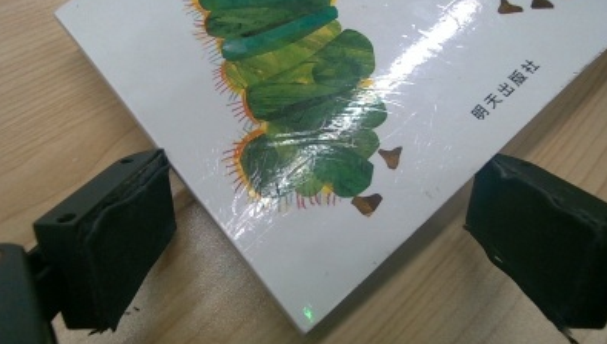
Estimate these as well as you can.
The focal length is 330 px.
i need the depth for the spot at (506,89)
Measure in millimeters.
approximately 93 millimetres
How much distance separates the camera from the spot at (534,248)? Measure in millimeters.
approximately 71 millimetres
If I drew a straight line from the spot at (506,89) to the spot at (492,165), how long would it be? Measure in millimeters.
approximately 26 millimetres
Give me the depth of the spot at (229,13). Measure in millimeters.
approximately 101 millimetres
